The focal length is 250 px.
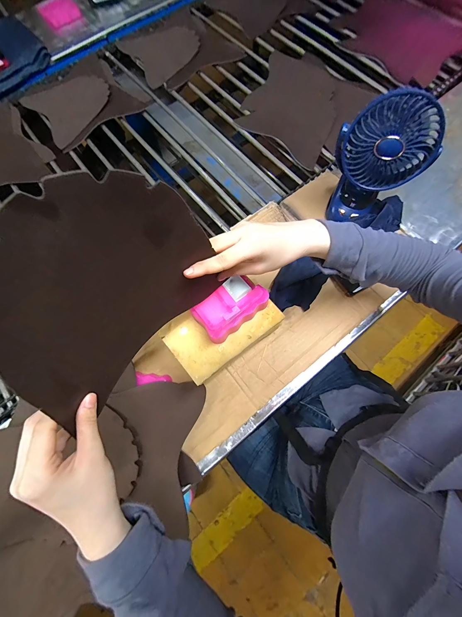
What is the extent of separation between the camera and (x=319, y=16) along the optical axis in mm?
799

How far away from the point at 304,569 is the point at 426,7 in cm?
193.3

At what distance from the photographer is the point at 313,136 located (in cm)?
64.0

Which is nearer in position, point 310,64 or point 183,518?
point 183,518

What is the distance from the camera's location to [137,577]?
9.26 inches

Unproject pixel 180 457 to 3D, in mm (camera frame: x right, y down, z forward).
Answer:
(-85, 250, 418)

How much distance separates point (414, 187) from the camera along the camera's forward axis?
55.4 cm

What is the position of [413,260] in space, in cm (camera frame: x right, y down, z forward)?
(24.9, -6.6, 33.9)

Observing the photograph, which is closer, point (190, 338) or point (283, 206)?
point (190, 338)

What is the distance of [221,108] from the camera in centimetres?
70.9

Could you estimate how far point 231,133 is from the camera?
2.195ft

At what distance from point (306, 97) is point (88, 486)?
0.919 metres

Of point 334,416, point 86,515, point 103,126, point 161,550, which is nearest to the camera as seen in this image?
point 86,515

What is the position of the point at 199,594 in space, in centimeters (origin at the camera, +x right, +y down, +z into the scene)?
(-3.5, 31.7, 27.5)

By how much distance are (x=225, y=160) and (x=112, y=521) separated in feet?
2.522

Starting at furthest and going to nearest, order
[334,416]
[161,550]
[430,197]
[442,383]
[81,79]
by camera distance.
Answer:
[442,383] > [81,79] > [430,197] > [334,416] > [161,550]

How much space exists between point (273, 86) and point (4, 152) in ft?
2.490

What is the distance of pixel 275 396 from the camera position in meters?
0.455

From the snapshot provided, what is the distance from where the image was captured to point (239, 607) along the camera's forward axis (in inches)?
34.83

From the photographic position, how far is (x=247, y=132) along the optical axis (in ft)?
2.172

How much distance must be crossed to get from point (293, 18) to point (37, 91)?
833 mm

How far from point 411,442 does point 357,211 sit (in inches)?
16.51

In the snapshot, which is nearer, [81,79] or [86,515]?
[86,515]
